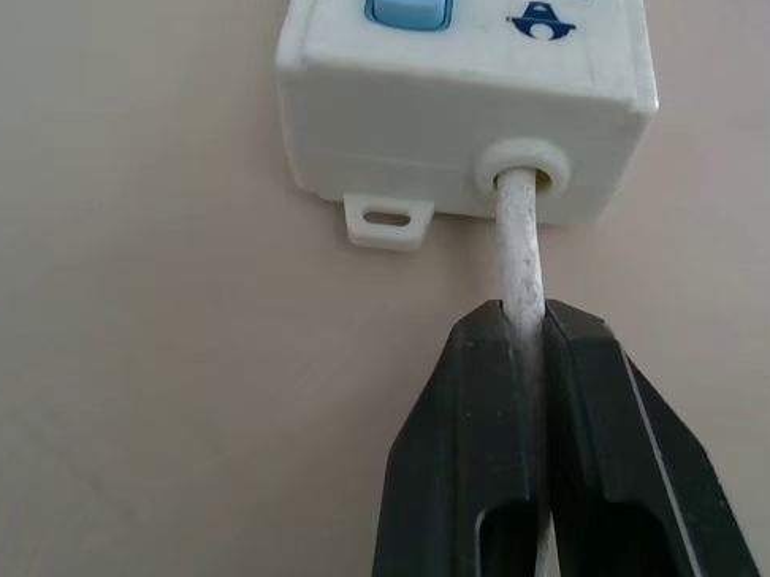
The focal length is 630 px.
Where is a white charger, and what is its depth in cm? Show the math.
Position in the image: (465, 43)
Opposite edges: (278, 72), (651, 72)
Size in the image = 651 - 278 = 373 px
True size ≈ 6.0 cm
Depth = focal length × true size / size in the image = 630 × 6.0 / 373 = 10.1 cm
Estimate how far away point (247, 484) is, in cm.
9.6
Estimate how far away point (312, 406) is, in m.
0.103
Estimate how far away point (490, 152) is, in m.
0.104
